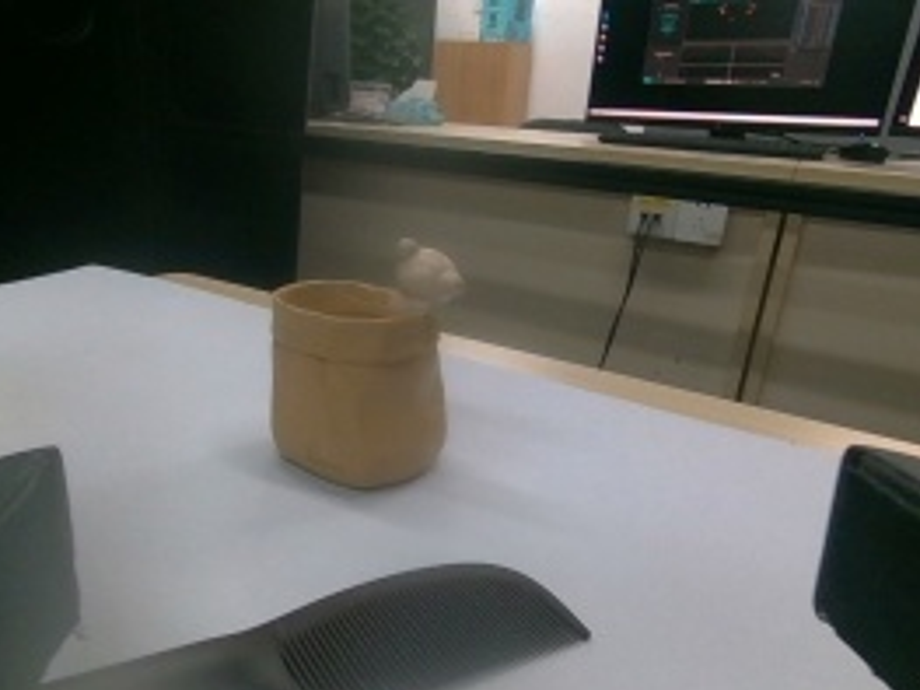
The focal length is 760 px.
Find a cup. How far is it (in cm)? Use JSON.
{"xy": [358, 383], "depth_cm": 32.3}
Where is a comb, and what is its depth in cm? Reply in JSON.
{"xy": [337, 667], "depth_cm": 23.1}
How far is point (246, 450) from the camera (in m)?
0.37
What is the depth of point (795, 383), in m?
1.40
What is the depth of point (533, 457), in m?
0.38
